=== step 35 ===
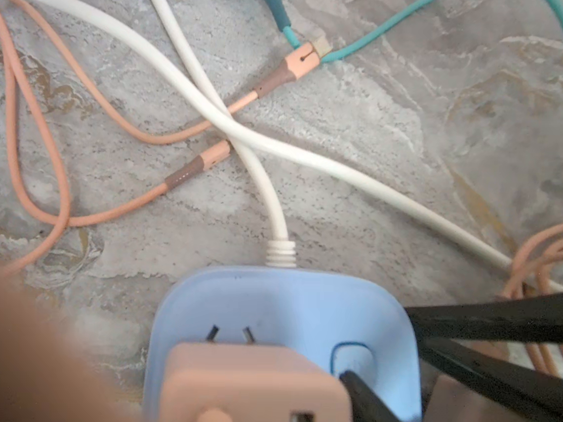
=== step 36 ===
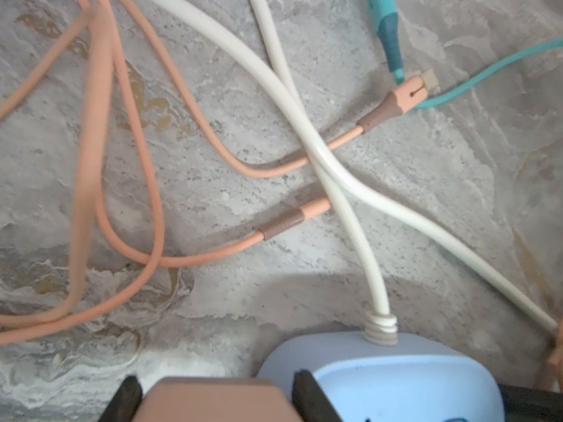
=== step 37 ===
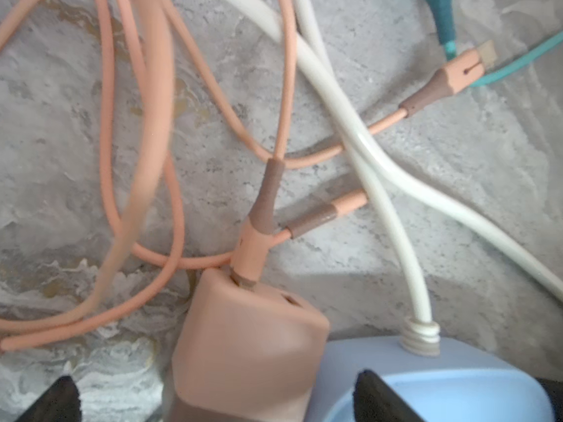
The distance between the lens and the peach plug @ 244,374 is 98 millimeters.
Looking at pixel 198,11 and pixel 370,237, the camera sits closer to pixel 198,11.
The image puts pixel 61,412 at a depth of 75 millimeters.
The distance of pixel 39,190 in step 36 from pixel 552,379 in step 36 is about 265 millimeters.
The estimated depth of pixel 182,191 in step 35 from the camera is 143 millimeters.
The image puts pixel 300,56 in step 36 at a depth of 148 millimeters.
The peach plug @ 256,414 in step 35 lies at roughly 68 millimeters from the camera.
